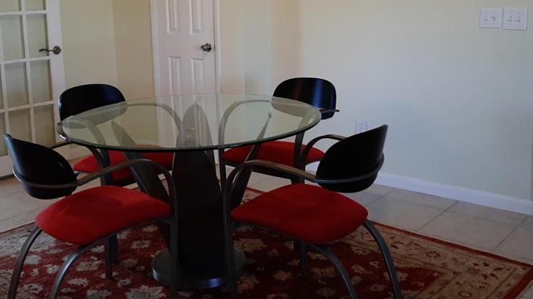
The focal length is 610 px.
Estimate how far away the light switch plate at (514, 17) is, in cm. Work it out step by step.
Edge pixels: (502, 19), (527, 19)
Physical span ≈ 14.2 cm
Span in pixels = 527 − 502 = 25 px
Distance = focal length × physical span ÷ span in pixels = 610 × 14.2 ÷ 25 = 346.5 cm
